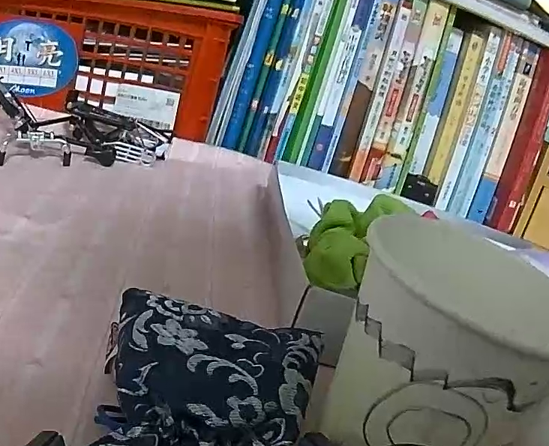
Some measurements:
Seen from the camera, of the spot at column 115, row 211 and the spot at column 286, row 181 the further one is the spot at column 286, row 181.
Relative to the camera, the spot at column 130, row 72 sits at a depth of 49.6 centimetres.
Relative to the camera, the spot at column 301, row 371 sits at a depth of 17.8 centimetres.
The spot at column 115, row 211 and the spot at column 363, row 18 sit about 34.8 centimetres from each other.
